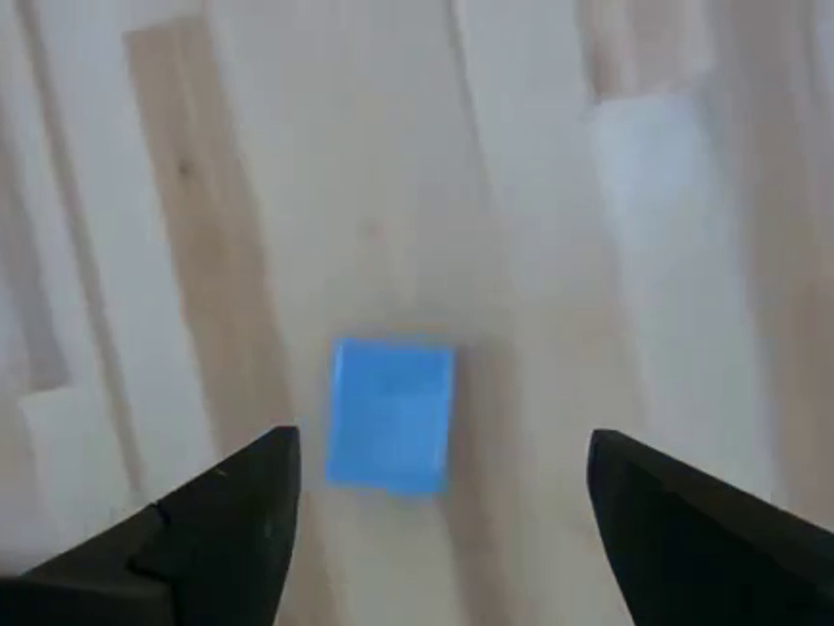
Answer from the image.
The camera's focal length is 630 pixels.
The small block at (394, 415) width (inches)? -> 1.7
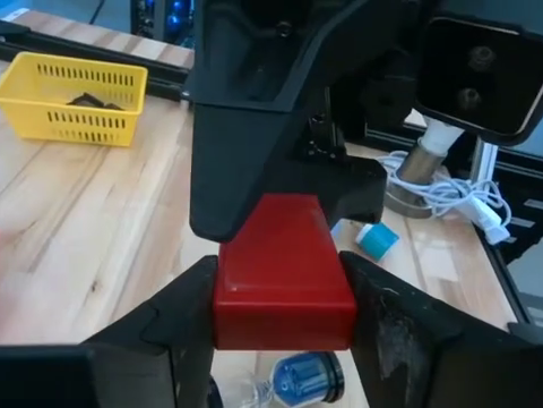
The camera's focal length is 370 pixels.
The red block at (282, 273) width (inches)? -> 1.3
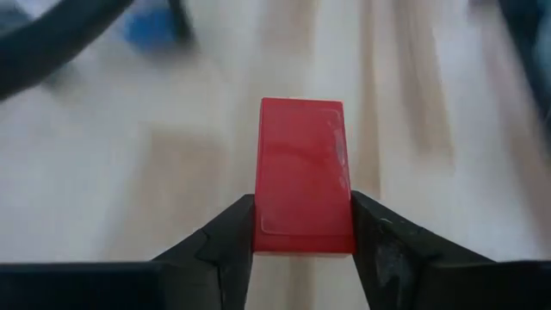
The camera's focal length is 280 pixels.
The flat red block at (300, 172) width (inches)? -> 1.3
